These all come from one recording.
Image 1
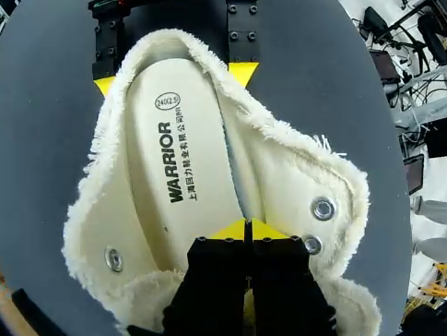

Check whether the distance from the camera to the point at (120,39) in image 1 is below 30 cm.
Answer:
yes
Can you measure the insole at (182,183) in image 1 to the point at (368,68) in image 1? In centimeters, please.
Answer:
about 23.6 cm
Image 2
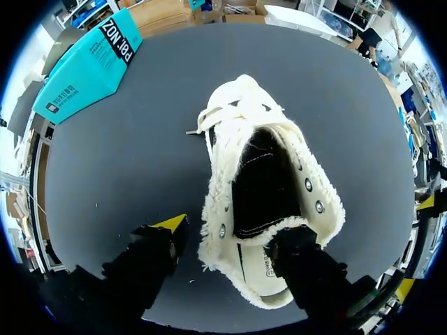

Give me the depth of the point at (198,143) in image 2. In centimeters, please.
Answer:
about 18.5 cm
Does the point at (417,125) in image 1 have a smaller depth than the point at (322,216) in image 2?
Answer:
no
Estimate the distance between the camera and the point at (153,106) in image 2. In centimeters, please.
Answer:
about 20.4 cm
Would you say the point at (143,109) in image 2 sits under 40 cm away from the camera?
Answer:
yes
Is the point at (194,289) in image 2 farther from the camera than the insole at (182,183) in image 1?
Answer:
yes
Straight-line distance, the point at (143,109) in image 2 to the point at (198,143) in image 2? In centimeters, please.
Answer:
about 11.7 cm
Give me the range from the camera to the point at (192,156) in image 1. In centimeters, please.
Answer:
about 11.1 cm
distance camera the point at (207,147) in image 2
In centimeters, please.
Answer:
about 18.1 cm
